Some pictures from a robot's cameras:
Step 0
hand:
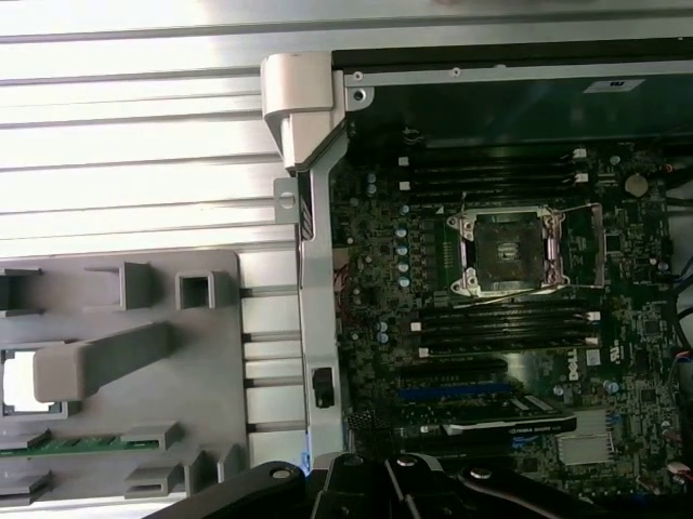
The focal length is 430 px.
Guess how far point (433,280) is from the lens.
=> about 0.357 metres
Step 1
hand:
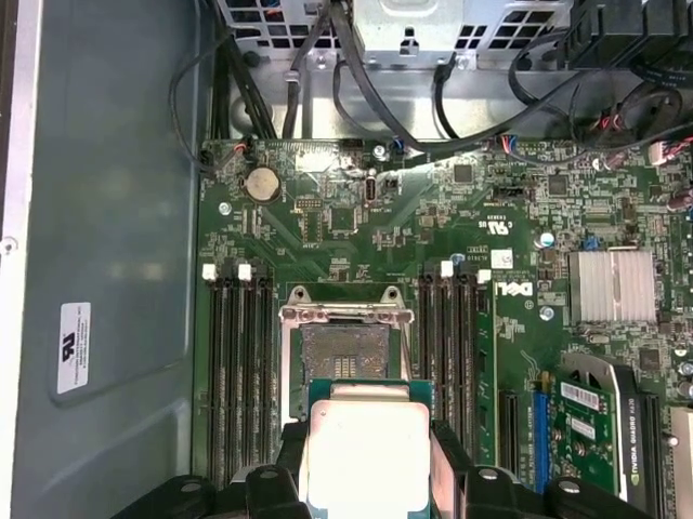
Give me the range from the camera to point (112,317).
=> about 0.174 metres
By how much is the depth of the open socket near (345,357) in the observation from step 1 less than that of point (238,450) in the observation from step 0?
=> 0.116 metres
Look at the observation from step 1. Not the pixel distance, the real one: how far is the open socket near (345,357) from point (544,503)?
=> about 0.157 metres
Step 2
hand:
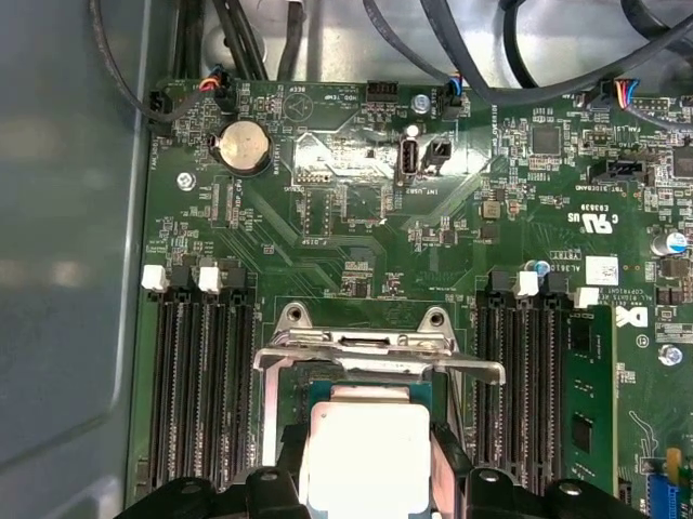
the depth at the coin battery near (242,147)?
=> about 0.170 metres
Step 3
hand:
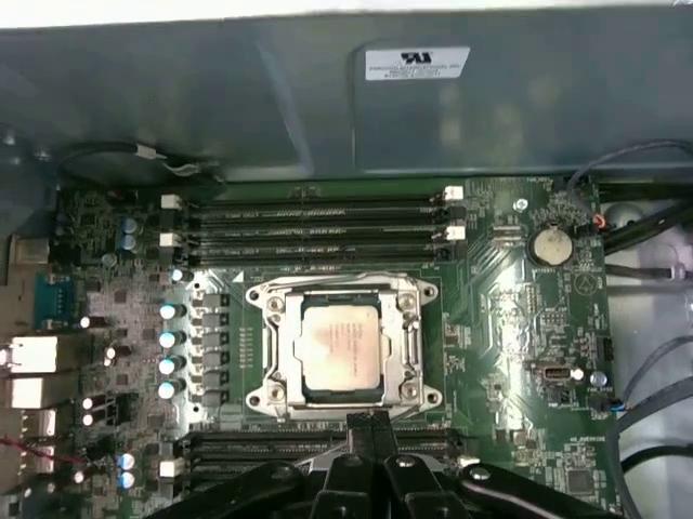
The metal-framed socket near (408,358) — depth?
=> about 0.222 metres
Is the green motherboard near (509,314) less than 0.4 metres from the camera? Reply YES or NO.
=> YES
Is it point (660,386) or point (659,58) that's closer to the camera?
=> point (659,58)
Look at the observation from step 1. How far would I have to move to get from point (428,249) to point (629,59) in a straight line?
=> about 0.139 metres
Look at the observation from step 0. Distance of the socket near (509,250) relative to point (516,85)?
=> about 0.165 metres
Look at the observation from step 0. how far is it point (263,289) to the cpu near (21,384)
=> about 0.213 metres
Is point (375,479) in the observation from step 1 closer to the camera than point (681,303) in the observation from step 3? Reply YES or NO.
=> YES
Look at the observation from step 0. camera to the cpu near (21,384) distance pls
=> about 0.352 metres
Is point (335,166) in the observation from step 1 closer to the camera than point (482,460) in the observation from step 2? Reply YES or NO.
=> NO
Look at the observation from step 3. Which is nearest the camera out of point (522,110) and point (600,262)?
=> point (522,110)
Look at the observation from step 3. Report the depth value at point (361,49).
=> about 0.122 metres
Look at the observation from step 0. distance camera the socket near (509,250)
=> about 0.363 metres
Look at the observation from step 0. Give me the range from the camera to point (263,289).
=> about 0.380 metres
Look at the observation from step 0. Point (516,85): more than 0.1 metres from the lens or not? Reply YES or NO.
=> YES
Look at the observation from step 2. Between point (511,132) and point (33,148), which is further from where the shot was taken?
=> point (511,132)
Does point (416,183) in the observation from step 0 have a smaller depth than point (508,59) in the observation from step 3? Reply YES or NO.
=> NO
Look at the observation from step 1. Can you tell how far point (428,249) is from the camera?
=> about 0.261 metres
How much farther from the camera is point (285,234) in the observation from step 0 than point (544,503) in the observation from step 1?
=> 0.279 metres
